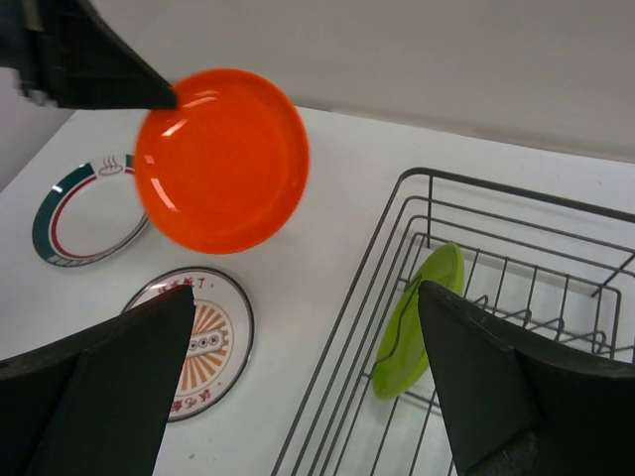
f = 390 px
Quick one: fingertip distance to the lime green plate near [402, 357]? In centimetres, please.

20.6 cm

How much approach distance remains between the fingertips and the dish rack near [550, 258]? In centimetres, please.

18.0 cm

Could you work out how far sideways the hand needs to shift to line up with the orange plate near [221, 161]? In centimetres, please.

7.0 cm left

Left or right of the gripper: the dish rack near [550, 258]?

right

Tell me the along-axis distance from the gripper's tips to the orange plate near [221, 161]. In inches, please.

6.4 in

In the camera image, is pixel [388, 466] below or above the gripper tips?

below

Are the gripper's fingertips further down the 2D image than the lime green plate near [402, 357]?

no

